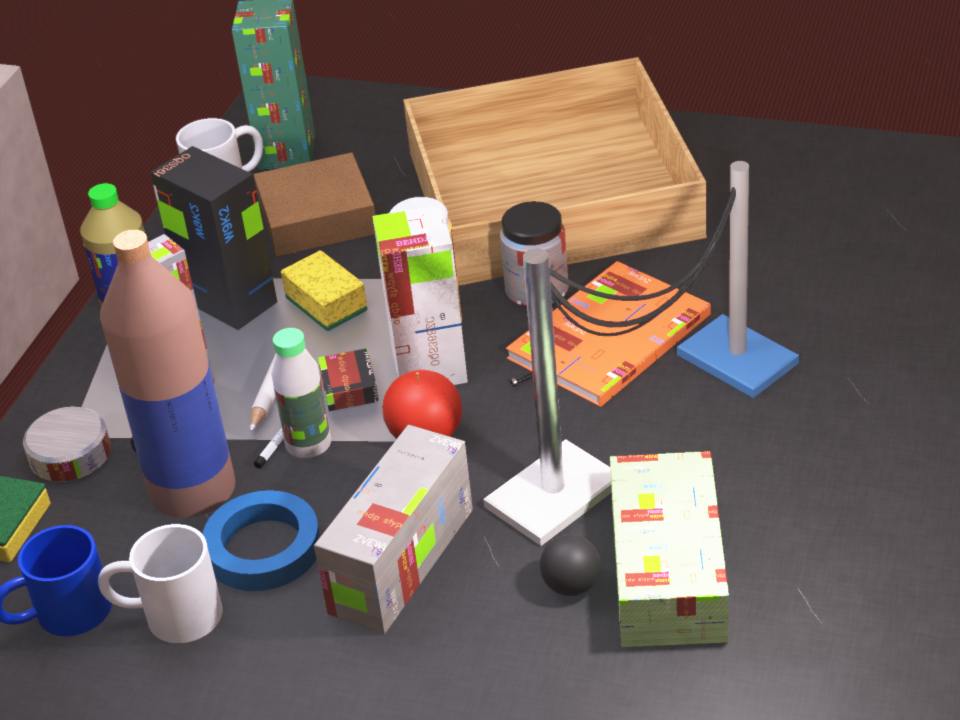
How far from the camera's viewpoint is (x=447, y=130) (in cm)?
228.0

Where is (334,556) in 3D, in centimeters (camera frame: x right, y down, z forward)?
(-13.0, 17.6, 164.9)

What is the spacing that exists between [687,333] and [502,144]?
434 millimetres

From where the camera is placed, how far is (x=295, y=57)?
221.1cm

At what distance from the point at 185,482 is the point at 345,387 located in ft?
0.701

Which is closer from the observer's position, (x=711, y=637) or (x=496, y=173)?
(x=711, y=637)

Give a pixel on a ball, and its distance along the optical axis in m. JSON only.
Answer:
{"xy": [570, 565], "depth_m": 1.669}

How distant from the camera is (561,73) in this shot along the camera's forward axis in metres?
2.262

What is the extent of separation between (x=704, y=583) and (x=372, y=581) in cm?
29.5

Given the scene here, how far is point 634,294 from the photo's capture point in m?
2.018

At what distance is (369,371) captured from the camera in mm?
1939

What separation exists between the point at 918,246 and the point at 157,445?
88.2 cm

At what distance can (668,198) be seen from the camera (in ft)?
6.773

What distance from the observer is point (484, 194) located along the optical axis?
7.243 feet

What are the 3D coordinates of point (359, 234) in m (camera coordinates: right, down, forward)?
(-0.142, -0.148, 2.162)

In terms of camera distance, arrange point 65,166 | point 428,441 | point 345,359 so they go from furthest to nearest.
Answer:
1. point 65,166
2. point 345,359
3. point 428,441

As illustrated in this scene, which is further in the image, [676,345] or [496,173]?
[496,173]

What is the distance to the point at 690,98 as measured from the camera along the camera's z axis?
3.782 meters
